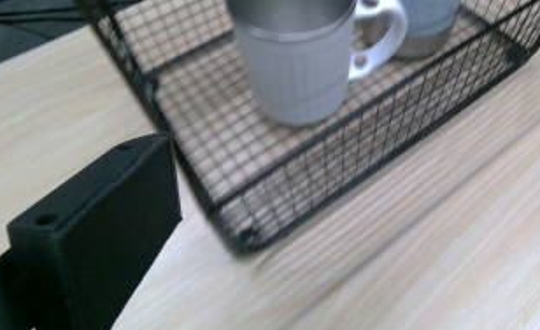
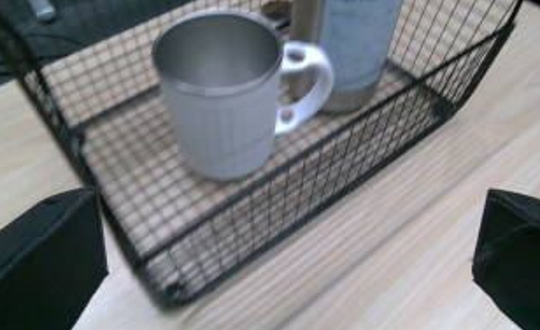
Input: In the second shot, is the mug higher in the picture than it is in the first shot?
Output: no
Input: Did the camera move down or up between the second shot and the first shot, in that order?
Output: down
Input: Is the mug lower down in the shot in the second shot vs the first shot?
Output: yes
